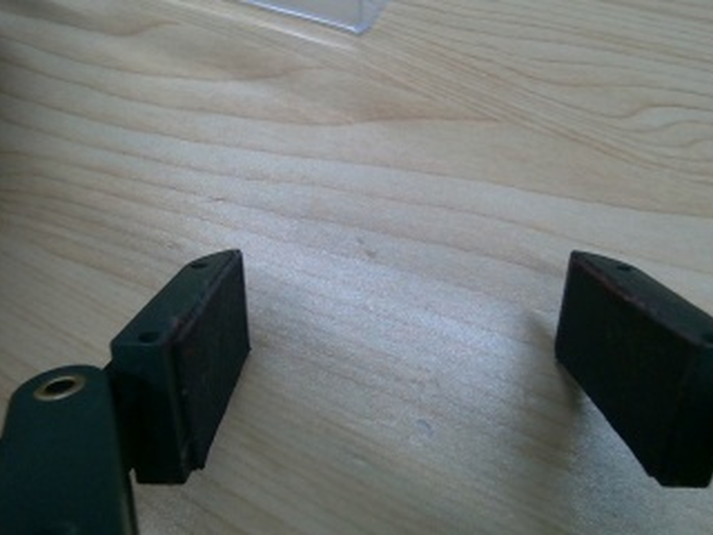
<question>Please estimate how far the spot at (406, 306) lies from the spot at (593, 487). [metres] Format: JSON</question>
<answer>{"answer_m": 0.053}</answer>
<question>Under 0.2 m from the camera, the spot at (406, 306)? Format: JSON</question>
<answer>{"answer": true}</answer>
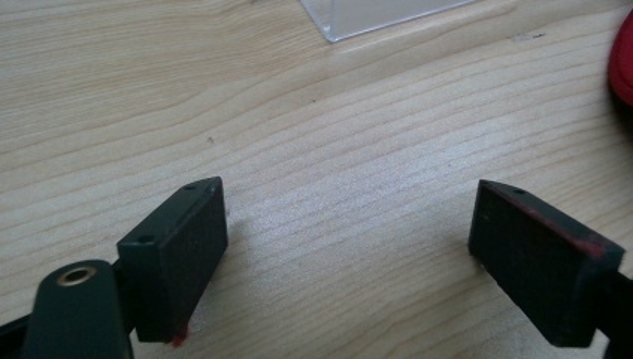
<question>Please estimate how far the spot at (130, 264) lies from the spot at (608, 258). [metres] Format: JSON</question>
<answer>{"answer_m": 0.103}</answer>
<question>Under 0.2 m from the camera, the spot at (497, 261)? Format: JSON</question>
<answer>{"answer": true}</answer>
